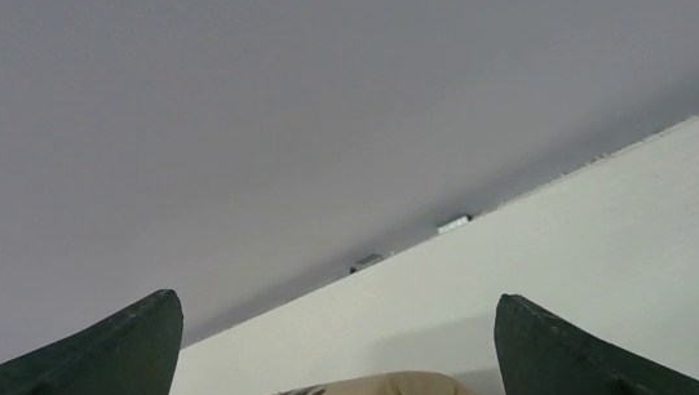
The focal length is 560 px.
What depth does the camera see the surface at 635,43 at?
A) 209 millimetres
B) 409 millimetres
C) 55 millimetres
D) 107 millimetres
A
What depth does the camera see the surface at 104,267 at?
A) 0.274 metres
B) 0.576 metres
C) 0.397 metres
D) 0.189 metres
C
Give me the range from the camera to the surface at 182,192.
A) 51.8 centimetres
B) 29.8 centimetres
B
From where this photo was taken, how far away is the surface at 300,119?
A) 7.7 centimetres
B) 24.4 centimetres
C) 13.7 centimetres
B
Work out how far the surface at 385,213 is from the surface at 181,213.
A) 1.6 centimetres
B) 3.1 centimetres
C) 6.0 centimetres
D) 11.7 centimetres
D
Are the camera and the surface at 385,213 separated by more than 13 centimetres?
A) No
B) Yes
B
